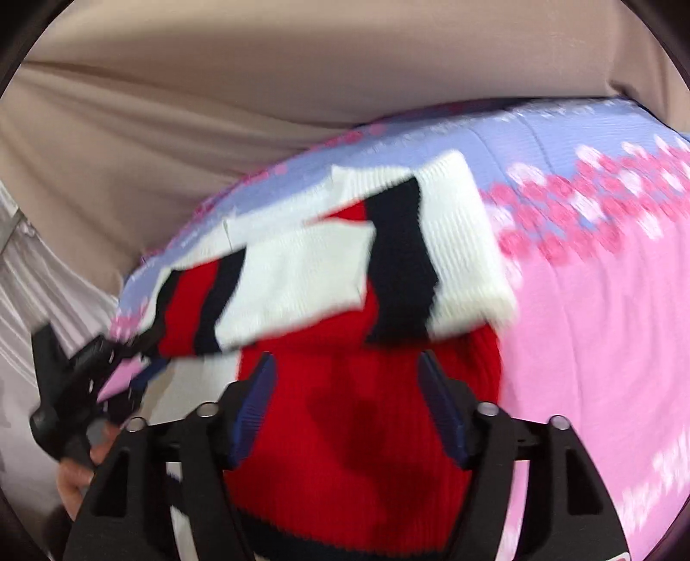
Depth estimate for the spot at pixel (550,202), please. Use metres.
0.181

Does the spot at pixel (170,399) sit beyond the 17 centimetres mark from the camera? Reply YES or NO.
YES

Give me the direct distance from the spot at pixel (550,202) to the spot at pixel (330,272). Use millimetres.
217

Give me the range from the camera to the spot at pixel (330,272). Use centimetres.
23.0

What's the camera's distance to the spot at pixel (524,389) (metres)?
0.135

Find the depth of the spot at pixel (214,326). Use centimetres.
26.2

